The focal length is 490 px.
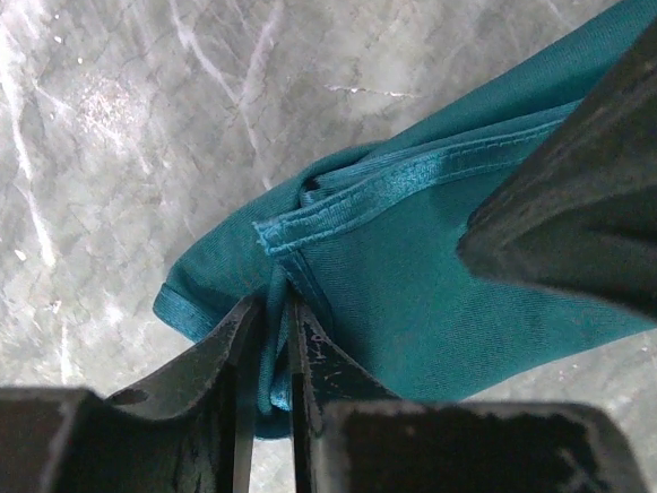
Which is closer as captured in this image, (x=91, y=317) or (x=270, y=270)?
(x=270, y=270)

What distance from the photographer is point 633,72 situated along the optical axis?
6.9cm

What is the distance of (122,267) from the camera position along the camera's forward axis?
0.15 meters

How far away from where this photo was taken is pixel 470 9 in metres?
0.13

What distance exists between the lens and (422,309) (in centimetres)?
14.1

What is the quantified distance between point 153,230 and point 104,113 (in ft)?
0.12

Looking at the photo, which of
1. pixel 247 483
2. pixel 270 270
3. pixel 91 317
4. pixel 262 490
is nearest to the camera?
pixel 247 483

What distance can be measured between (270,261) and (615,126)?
88mm

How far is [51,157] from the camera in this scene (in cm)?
14.3

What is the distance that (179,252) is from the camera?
152mm

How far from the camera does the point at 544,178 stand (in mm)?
81

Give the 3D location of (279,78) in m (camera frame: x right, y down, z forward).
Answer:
(-0.013, -0.046, 0.133)

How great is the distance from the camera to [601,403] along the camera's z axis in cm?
16.4

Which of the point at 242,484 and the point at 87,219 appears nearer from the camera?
the point at 242,484

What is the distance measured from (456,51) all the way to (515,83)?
17mm

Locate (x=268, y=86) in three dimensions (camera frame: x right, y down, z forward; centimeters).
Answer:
(-1.7, -4.4, 13.4)

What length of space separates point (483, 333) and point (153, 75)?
0.12 metres

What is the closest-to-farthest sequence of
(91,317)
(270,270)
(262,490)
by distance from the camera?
(270,270) < (91,317) < (262,490)

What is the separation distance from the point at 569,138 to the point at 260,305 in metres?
0.09

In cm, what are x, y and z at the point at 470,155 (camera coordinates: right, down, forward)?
(3.5, -2.3, 12.5)

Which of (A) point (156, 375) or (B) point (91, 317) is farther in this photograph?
(B) point (91, 317)

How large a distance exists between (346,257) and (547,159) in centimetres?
6.2

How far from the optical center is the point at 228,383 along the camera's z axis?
8.4 centimetres
